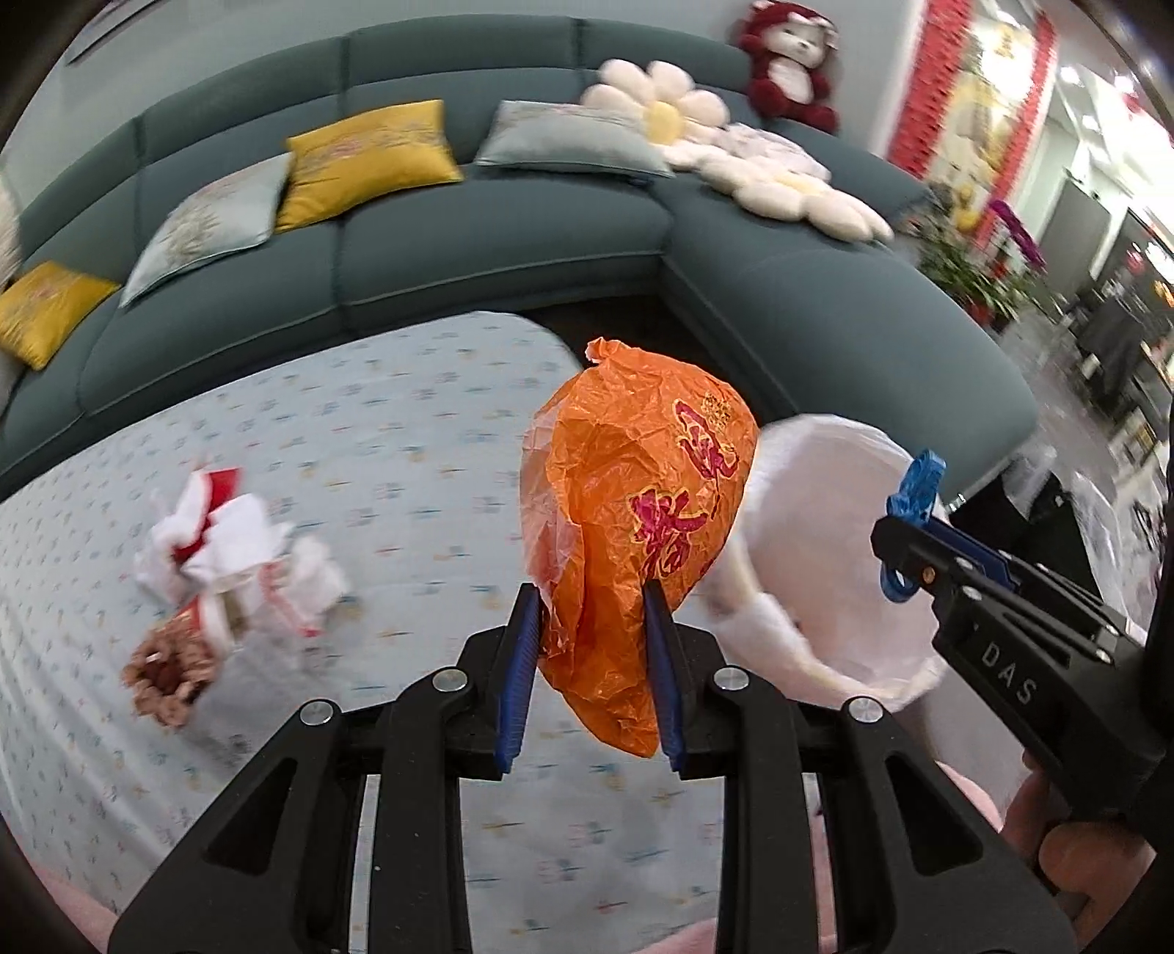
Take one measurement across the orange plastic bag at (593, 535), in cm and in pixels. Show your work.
Real size ≈ 5.8 cm
Edges: (521, 511), (703, 573)
Size in pixels = √((703 - 521)² + (573 - 511)²) = 192 px
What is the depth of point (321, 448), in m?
0.343
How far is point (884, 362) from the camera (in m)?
0.572
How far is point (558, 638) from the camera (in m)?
0.110
